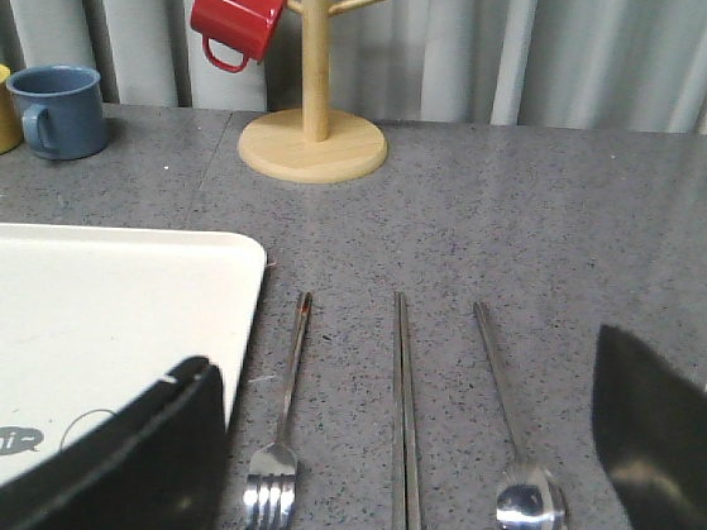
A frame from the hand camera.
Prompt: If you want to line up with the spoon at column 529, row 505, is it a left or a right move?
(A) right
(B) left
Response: (A) right

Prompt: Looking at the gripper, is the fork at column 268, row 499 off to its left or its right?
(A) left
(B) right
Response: (A) left

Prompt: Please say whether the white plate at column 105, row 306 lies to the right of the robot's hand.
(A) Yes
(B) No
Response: (B) No

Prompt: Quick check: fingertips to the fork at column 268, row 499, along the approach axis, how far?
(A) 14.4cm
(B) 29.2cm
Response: (A) 14.4cm

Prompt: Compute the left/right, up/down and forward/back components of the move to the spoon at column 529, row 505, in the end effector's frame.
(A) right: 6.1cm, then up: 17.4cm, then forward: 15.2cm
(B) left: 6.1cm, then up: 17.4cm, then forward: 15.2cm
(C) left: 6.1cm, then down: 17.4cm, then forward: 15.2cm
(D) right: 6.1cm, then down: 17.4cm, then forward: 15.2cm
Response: (D) right: 6.1cm, then down: 17.4cm, then forward: 15.2cm

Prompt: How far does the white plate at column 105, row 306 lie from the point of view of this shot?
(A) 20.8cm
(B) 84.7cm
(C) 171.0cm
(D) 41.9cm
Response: (D) 41.9cm

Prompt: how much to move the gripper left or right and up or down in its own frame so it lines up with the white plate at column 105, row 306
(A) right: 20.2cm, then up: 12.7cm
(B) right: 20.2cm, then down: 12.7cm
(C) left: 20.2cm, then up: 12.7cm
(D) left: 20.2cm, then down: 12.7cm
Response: (D) left: 20.2cm, then down: 12.7cm

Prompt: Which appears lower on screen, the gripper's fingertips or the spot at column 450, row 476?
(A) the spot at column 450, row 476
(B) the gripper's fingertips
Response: (A) the spot at column 450, row 476

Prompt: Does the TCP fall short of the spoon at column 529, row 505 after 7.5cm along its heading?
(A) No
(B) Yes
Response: (B) Yes

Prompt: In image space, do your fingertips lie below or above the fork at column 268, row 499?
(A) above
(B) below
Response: (A) above

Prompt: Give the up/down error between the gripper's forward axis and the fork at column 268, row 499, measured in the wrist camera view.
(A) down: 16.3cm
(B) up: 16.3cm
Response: (A) down: 16.3cm

